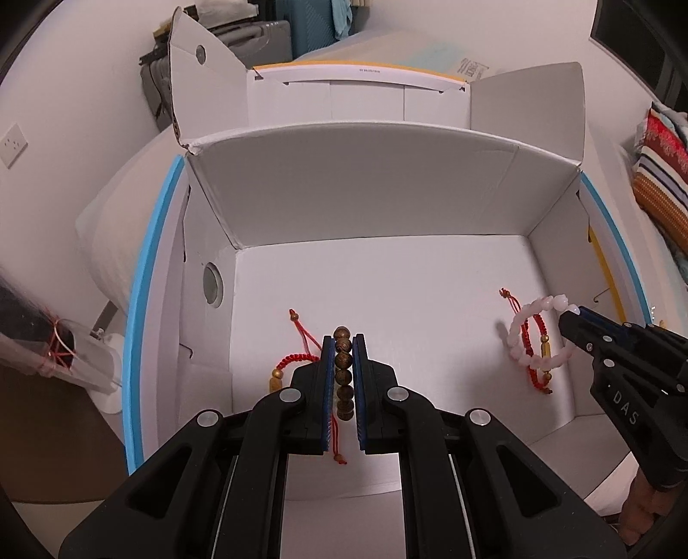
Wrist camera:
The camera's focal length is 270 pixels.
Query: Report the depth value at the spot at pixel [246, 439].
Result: 5.2cm
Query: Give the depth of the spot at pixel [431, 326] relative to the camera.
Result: 21.3cm
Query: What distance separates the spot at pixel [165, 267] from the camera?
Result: 11.2cm
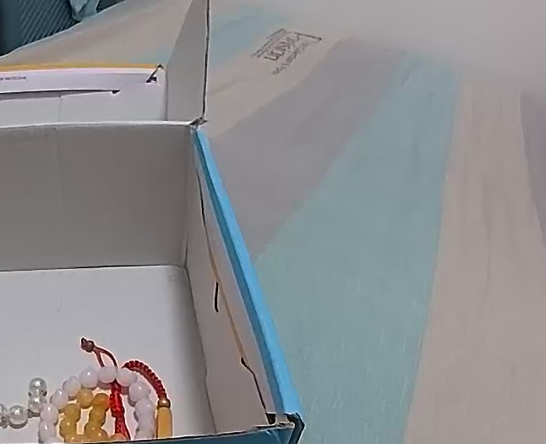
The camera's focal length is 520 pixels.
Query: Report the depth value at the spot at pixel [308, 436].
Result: 29.5cm
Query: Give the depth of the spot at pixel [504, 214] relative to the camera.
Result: 64.8cm
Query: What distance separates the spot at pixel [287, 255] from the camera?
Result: 45.3cm
